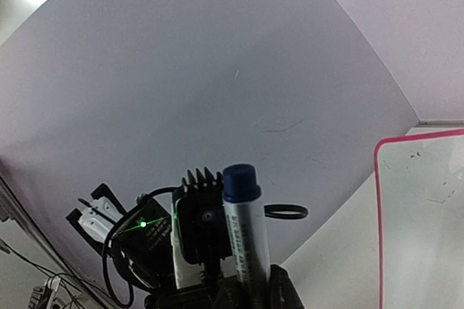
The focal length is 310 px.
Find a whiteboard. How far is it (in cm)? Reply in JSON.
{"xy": [463, 193], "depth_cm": 24.6}
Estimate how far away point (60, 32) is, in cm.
66.5
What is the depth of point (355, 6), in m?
0.785
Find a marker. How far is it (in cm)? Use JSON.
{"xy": [242, 192], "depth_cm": 8.3}
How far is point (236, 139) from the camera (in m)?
0.779
